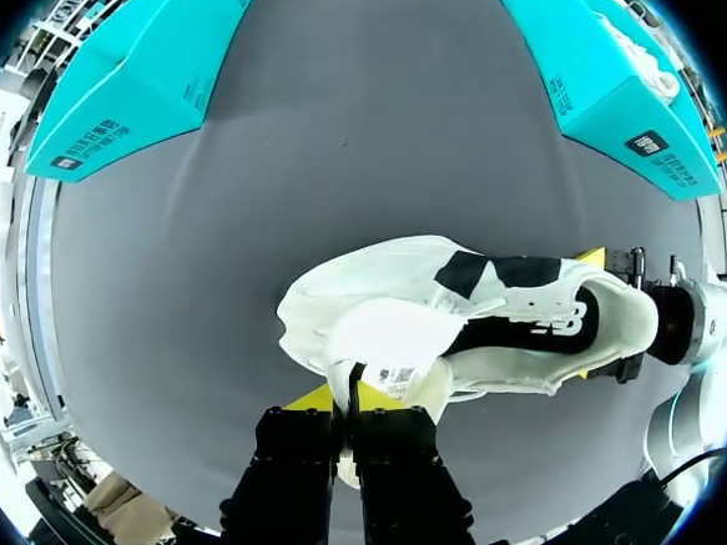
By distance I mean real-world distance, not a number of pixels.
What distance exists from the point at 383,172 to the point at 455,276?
0.11 m

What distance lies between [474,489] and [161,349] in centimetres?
41.6

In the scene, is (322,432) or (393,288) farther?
(393,288)

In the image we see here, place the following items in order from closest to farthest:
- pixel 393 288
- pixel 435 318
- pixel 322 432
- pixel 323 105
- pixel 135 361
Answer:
pixel 322 432 < pixel 435 318 < pixel 393 288 < pixel 323 105 < pixel 135 361

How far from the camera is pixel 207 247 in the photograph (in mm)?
224

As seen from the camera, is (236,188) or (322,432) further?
(236,188)

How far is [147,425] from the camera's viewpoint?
241 mm

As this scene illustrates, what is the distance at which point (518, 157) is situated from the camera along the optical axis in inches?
8.14

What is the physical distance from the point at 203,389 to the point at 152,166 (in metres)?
0.27

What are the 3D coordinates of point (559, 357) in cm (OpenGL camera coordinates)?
(16.1, -6.6, -16.3)

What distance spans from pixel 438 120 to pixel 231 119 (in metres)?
0.21

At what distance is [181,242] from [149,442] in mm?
333

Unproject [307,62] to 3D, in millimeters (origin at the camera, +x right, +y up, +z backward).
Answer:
(-55, 227, -213)

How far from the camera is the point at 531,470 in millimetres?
216

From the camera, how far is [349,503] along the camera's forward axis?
0.746 feet

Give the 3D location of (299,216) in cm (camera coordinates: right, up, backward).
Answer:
(-5.4, 4.9, -21.9)

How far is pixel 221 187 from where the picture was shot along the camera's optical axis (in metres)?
0.22

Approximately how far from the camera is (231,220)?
22.2cm

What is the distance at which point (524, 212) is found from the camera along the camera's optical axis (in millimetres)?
209

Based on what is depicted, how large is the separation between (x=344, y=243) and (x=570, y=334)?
0.692ft

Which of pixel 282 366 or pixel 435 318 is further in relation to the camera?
pixel 282 366

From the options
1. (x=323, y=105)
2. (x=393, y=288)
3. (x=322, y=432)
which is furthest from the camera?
(x=323, y=105)

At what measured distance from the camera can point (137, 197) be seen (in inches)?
8.98
